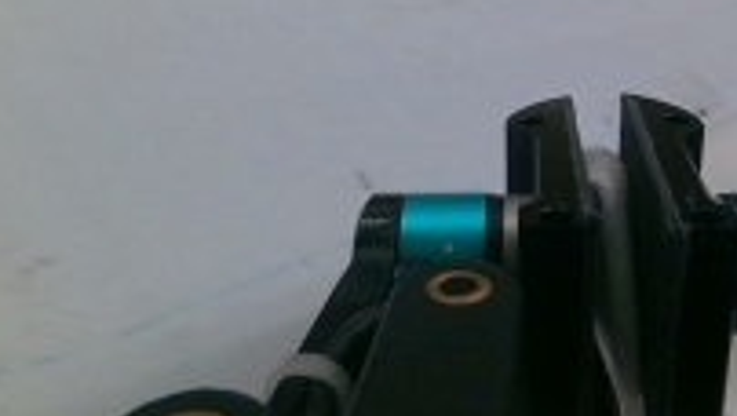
Prompt: Please tell me the depth of the point at [63, 52] as seen from the camera. A rough figure will do.
Response: Around 18 centimetres.

Prompt: Please tell me the depth of the point at [224, 202] as seen from the camera. A rough figure will do.
Response: Around 16 centimetres.

Prompt: Please tell me the depth of the point at [713, 290] as seen from the camera. A rough figure will do.
Response: Around 8 centimetres.

Prompt: Please tell me the depth of the point at [118, 78] as seen from the camera. A rough figure will do.
Response: Around 18 centimetres.

Prompt: Please tell me the depth of the point at [479, 166] as seen from the camera. A rough figure will do.
Response: Around 18 centimetres.

Prompt: Please tell me the depth of the point at [78, 74] as seen from the camera. A rough figure will do.
Response: Around 18 centimetres.

Prompt: Estimate the camera's range to the point at [428, 355]. A rough figure will do.
Response: Approximately 7 centimetres.

